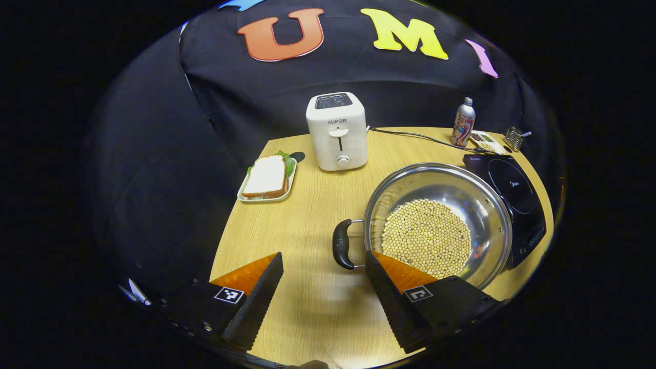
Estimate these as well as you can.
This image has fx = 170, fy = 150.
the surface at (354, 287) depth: 20.5 centimeters
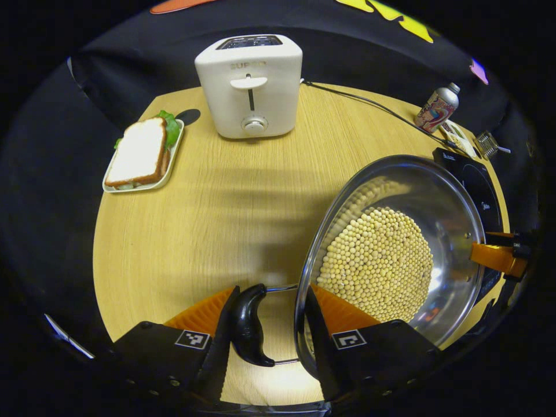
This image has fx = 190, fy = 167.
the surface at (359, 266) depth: 16.9 centimeters
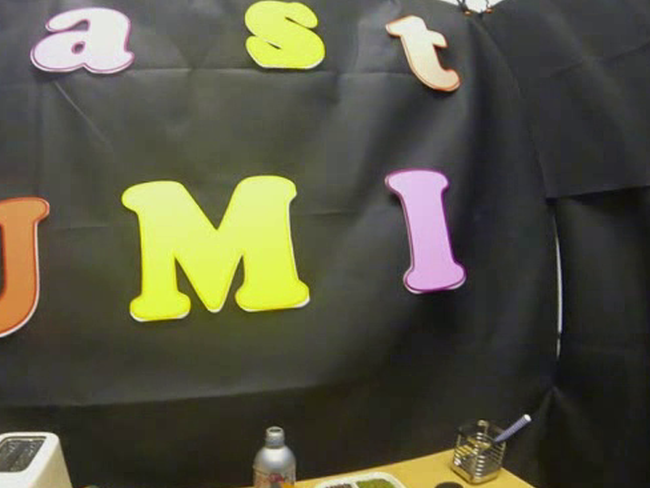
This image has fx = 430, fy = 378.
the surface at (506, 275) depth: 97.1 centimeters
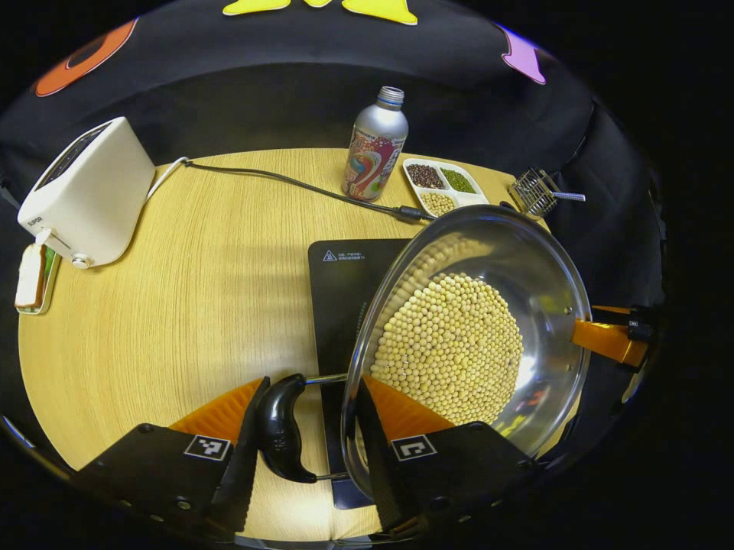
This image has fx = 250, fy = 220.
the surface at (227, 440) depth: 6.0 centimeters
